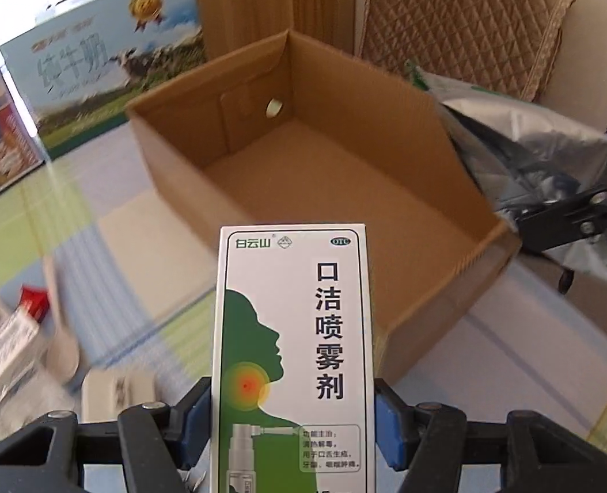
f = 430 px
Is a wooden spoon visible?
yes
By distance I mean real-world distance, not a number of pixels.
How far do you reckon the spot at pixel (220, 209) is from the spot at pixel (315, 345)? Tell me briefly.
I'd say 7.3 inches.
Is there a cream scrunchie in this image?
no
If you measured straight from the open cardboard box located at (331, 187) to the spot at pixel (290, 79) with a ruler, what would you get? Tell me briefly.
roughly 5.6 inches
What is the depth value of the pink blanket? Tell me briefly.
This photo doesn't show any pink blanket.
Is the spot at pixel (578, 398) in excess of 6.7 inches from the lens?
yes
